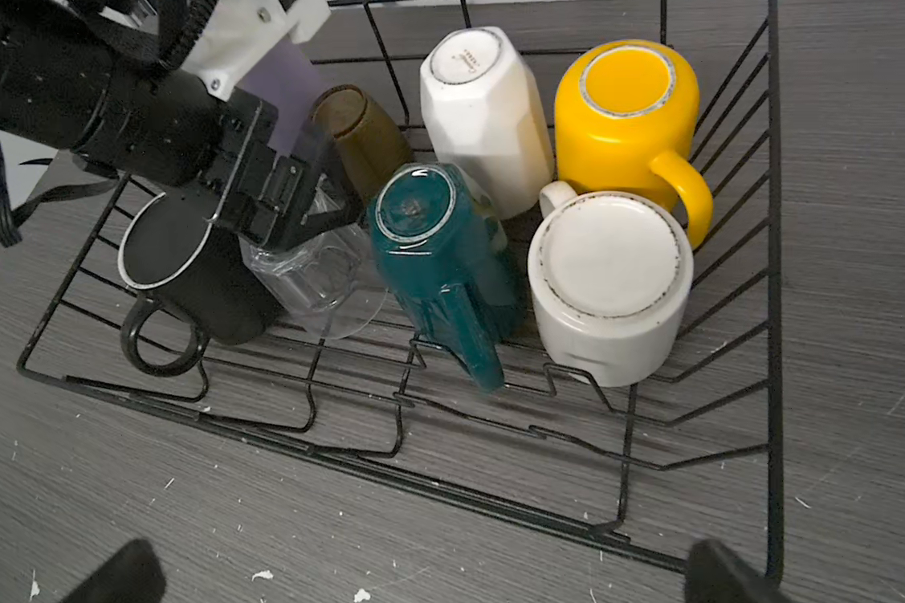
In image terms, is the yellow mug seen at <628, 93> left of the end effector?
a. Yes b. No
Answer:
b. No
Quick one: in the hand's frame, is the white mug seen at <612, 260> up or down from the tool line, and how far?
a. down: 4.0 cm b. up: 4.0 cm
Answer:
a. down: 4.0 cm
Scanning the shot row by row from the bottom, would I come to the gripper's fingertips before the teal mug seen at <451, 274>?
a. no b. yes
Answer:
b. yes
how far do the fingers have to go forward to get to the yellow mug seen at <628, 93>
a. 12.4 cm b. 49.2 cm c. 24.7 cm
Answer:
c. 24.7 cm
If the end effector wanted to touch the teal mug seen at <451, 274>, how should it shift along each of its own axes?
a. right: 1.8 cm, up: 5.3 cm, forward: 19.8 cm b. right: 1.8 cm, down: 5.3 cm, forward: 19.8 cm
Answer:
b. right: 1.8 cm, down: 5.3 cm, forward: 19.8 cm
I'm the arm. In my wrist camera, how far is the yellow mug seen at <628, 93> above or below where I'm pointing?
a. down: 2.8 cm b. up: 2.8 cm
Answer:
b. up: 2.8 cm
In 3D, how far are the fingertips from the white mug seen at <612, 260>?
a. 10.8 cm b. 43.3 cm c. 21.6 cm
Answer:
c. 21.6 cm
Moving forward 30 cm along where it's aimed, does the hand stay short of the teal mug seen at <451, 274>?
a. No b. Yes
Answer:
a. No
